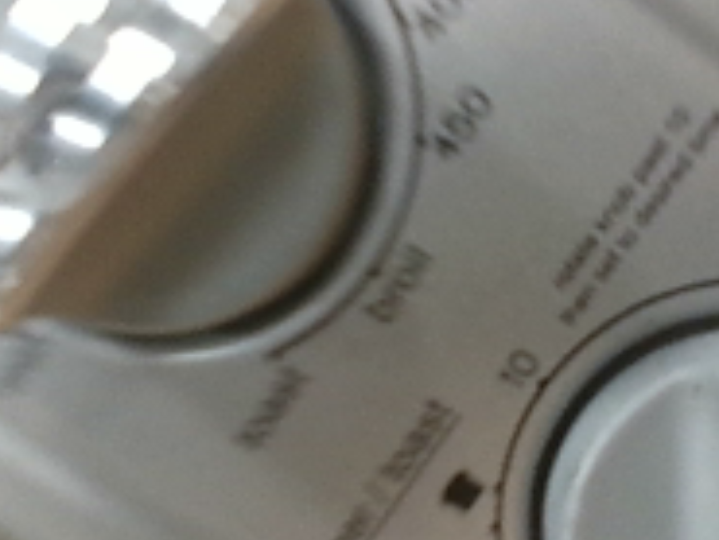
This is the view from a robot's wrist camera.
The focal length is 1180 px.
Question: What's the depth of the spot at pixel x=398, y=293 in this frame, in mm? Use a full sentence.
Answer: Measured from the camera, the spot at pixel x=398, y=293 is 101 mm away.

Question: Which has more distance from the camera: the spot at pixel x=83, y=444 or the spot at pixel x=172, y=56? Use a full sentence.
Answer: Between the spot at pixel x=83, y=444 and the spot at pixel x=172, y=56, the one that lies farther from the camera is the spot at pixel x=83, y=444.

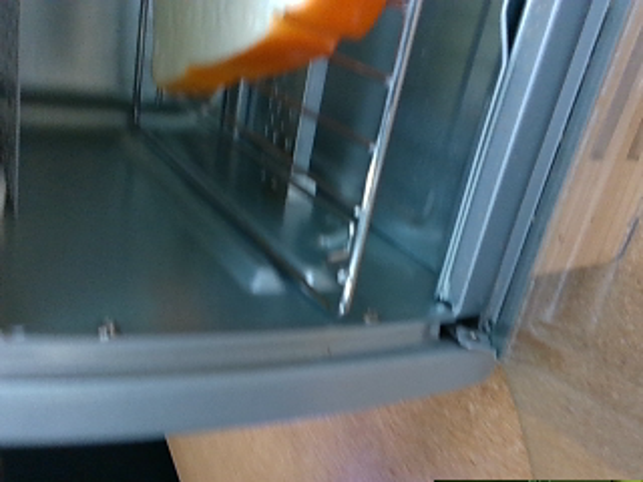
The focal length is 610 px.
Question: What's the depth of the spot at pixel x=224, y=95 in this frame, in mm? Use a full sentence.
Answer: Measured from the camera, the spot at pixel x=224, y=95 is 353 mm away.

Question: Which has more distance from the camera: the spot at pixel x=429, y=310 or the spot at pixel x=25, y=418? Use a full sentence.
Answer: Between the spot at pixel x=429, y=310 and the spot at pixel x=25, y=418, the one that lies farther from the camera is the spot at pixel x=429, y=310.

